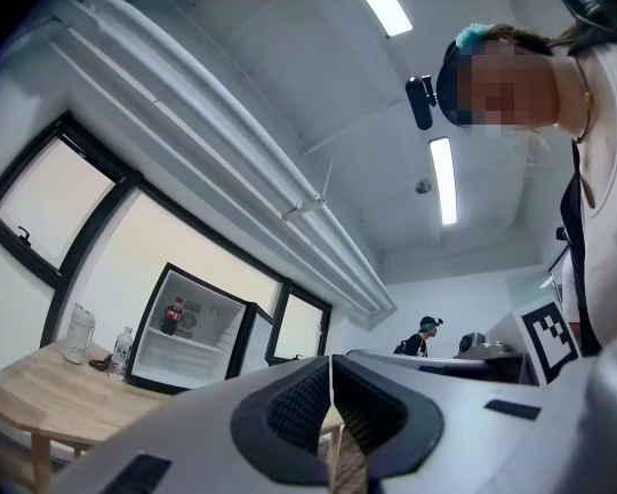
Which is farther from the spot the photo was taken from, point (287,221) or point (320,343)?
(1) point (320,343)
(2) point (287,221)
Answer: (1) point (320,343)
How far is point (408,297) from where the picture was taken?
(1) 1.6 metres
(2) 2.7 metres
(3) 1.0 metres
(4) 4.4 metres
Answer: (2) 2.7 metres
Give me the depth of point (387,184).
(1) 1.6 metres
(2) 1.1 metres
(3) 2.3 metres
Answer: (3) 2.3 metres
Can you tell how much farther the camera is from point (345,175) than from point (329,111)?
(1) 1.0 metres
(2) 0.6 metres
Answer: (2) 0.6 metres
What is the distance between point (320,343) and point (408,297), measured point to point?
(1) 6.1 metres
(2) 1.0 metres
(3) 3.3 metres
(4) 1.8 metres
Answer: (4) 1.8 metres
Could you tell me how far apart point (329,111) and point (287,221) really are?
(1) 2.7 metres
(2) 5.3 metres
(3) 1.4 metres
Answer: (3) 1.4 metres
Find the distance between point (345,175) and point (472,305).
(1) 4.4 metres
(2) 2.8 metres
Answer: (2) 2.8 metres
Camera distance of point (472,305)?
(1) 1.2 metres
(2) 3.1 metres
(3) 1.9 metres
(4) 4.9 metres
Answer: (3) 1.9 metres
